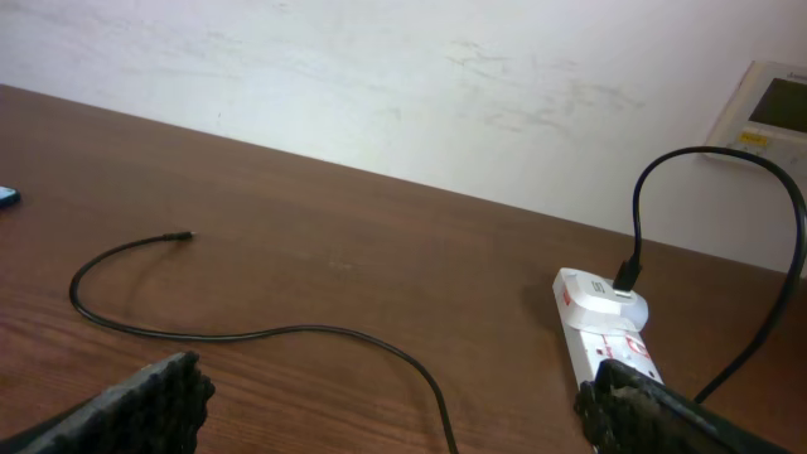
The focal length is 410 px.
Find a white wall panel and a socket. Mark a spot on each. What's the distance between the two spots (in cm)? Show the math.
White wall panel: at (730, 134), depth ~ 52.6 cm
Socket: at (603, 331), depth ~ 34.9 cm
Gap in the image plane ~ 32.9 cm
Depth gap = 52.6 - 34.9 = 17.7 cm
Total distance = sqrt(gap in the image plane**2 + depth gap**2) = sqrt(32.9**2 + 17.7**2) = 37.4 cm
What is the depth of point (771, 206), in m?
0.57
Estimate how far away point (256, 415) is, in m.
0.26
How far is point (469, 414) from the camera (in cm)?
29.0
